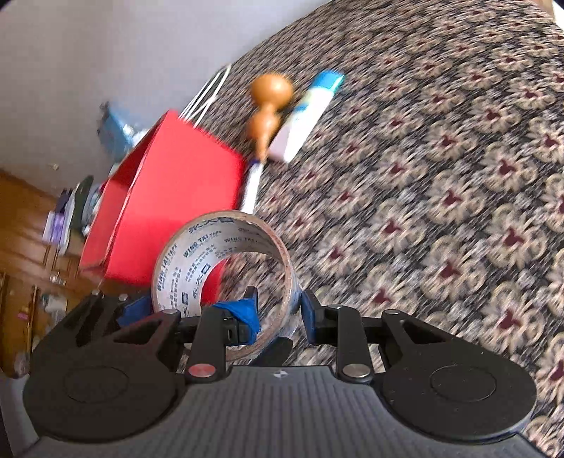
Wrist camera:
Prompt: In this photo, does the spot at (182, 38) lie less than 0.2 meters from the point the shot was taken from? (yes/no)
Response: no

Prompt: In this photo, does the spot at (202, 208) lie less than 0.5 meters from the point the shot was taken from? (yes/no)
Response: yes

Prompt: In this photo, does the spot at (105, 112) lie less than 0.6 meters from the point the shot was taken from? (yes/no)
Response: no

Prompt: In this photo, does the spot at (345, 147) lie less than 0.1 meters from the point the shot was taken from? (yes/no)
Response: no

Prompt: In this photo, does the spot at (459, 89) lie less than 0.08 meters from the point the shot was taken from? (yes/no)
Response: no

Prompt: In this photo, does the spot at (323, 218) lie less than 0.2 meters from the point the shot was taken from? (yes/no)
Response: no

